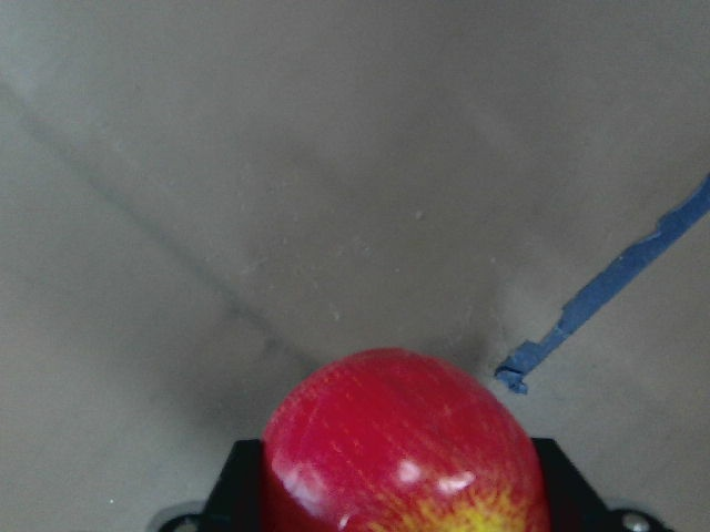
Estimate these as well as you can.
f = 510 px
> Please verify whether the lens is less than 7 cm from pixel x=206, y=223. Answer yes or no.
No.
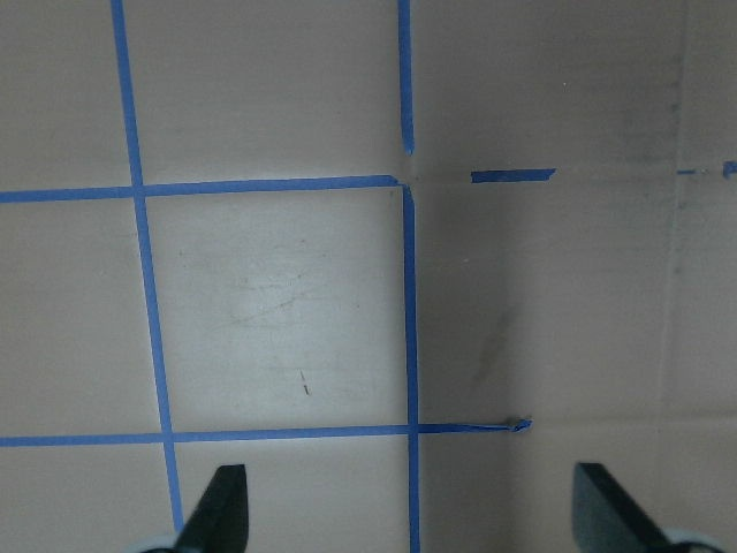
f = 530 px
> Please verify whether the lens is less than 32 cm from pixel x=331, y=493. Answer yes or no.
No.
